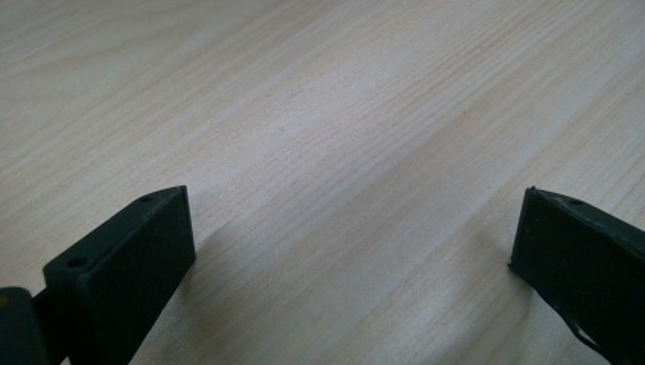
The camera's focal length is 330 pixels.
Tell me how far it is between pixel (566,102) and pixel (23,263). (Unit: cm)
19.3 cm
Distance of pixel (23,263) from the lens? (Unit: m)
0.099 m
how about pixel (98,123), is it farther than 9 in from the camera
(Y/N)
N
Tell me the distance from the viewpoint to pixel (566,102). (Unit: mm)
125 mm
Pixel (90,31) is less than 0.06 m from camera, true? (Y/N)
N
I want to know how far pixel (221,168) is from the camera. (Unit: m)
0.113 m
